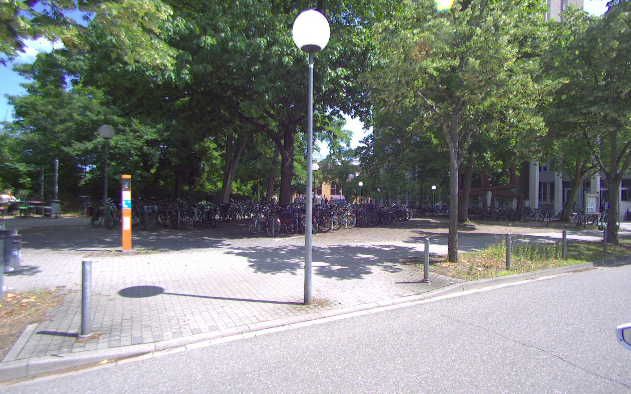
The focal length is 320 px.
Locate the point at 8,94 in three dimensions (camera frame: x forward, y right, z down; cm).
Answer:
(2445, -2341, -765)

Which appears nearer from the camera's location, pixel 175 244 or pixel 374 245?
pixel 175 244

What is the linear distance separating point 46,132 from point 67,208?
226 inches

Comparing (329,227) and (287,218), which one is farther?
(329,227)

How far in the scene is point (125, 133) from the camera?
20.7 m

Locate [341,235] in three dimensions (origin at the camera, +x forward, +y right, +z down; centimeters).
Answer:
(1148, 83, 124)

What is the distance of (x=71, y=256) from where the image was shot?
666 centimetres

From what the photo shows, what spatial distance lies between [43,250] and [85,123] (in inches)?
676

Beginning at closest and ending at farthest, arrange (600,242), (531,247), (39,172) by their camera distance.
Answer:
(531,247), (600,242), (39,172)

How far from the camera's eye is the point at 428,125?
8150 millimetres

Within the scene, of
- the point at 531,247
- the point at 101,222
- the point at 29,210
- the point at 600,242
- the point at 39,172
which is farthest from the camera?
the point at 39,172

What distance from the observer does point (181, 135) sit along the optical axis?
917 inches

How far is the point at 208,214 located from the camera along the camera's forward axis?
54.4 feet

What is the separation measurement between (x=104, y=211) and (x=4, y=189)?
35.0 feet

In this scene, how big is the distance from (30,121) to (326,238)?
89.6 feet

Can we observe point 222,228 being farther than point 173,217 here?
No

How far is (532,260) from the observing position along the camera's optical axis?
8050mm

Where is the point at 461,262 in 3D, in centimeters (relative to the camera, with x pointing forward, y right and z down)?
(732, 326, 138)

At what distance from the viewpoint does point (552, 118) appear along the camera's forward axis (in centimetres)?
1170

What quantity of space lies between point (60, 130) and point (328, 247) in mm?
22858

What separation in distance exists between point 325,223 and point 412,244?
5486mm

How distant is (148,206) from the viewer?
12.3 metres

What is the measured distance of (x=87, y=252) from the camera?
275 inches
